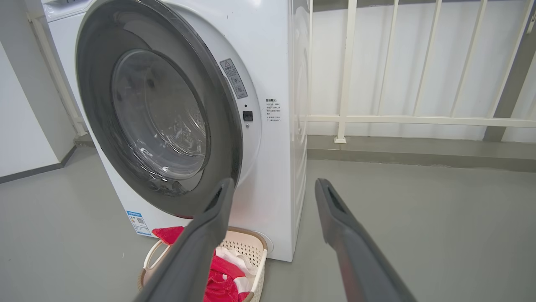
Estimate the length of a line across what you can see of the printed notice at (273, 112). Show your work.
Actual size ≈ 4.5 cm
Endpoints: (273, 99), (273, 121)
Size in the image = 121 − 99 = 22 px
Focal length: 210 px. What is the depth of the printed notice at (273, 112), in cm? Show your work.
Depth = focal length × actual size ÷ size in the image = 210 × 4.5 ÷ 22 = 43.0 cm
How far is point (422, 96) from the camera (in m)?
1.163
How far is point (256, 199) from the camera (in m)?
0.545
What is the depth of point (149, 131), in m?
0.597
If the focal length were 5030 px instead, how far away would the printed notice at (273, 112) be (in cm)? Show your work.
Depth = focal length × actual size ÷ size in the image = 5030 × 4.5 ÷ 22 = 1028.9 cm
